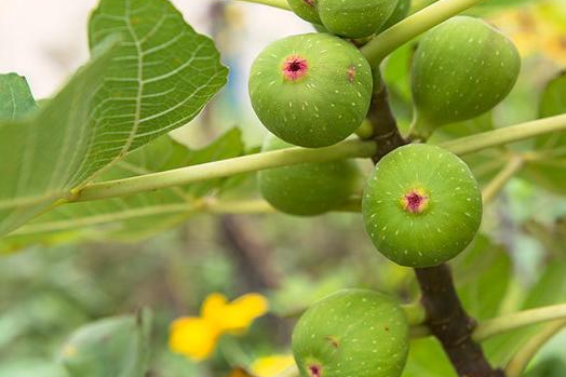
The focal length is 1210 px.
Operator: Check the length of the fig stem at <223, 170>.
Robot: close to 10.4 centimetres
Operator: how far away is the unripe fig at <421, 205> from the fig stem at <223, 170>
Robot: It comes to 6.9 centimetres.
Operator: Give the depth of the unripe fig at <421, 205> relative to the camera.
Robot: Estimated at 37.9 centimetres.
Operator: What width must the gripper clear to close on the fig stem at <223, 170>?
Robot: Around 0.5 centimetres across.
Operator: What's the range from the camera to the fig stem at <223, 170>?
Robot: The fig stem at <223, 170> sits about 40.3 centimetres away.
